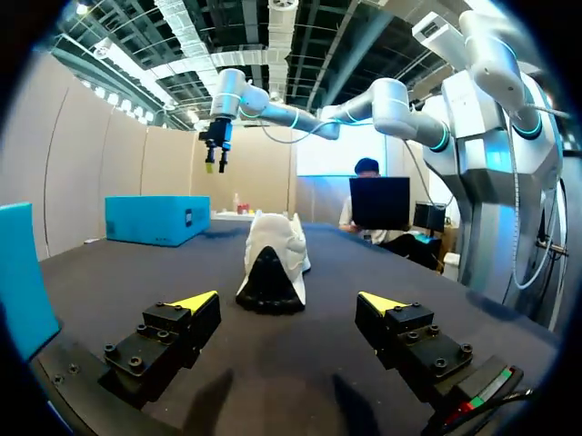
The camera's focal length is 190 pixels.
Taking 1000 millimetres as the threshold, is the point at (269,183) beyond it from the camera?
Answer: yes
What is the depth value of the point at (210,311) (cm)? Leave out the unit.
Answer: 9.6
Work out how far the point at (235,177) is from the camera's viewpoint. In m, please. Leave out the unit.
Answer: 2.452
